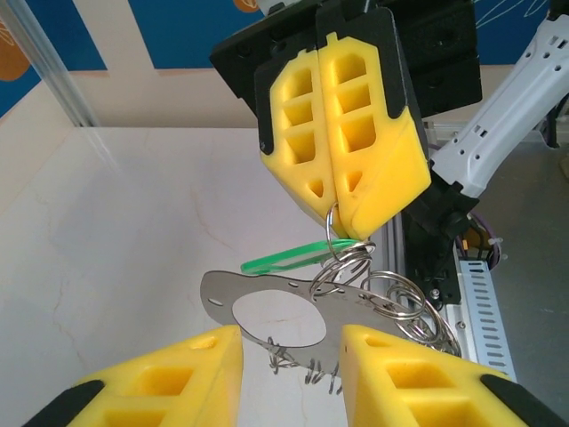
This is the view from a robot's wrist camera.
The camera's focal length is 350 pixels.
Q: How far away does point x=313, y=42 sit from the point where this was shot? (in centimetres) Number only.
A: 12.3
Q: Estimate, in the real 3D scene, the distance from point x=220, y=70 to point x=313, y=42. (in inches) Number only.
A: 1.9
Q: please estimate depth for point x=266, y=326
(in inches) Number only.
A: 19.2
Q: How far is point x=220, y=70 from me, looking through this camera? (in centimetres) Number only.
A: 15.3
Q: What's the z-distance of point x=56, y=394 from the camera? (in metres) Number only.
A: 0.455
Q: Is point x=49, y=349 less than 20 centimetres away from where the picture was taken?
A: no
